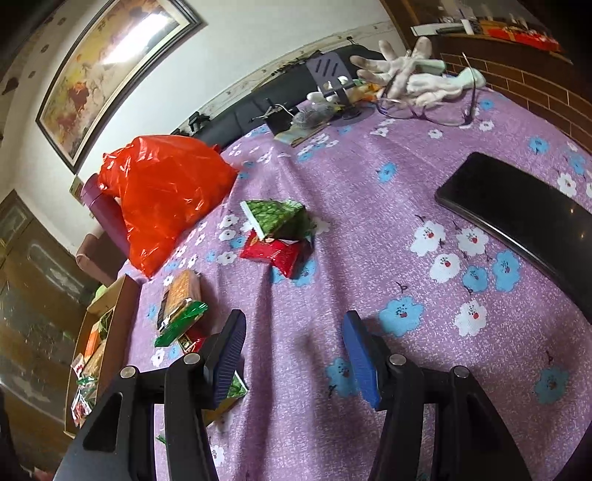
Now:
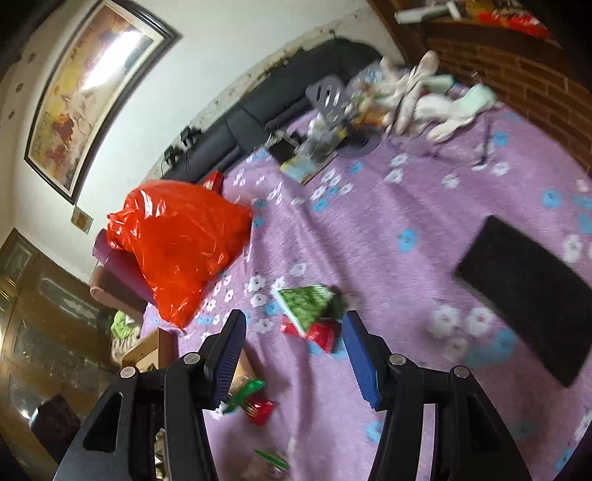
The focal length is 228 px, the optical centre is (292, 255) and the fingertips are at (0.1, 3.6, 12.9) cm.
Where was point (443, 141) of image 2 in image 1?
[431, 107]
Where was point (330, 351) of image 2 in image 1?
[293, 277]
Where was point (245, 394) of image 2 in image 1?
[185, 321]
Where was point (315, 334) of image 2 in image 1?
[276, 253]
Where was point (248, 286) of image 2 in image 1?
[220, 225]
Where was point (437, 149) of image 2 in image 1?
[425, 113]
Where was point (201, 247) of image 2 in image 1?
[184, 194]
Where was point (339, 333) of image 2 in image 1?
[305, 257]
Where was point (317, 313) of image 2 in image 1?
[282, 216]
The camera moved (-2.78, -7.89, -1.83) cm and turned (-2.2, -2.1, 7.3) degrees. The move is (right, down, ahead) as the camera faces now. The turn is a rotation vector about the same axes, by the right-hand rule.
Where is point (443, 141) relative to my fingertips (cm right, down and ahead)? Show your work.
Same point in image 1: (431, 107)
Lens distortion: too large to triangulate
Depth by eye ≈ 20.9 cm
Right of the camera ≈ 18.6 cm
Down from the camera ≈ -14.1 cm
Offset = (right, down, depth) − fingertips = (18.6, -14.1, 20.9) − (0.1, 3.6, 12.9) = (18.5, -17.7, 8.0) cm
Would closing now pinch that exact spot? no
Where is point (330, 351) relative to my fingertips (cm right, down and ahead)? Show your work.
Same point in image 1: (293, 277)
Lens distortion: too large to triangulate
Depth by eye ≈ 19.3 cm
Right of the camera ≈ 3.5 cm
Down from the camera ≈ 8.8 cm
Offset = (right, down, depth) − fingertips = (3.5, 8.8, 19.3) − (0.1, 3.6, 12.9) = (3.4, 5.2, 6.4) cm
Would closing now pinch that exact spot? no
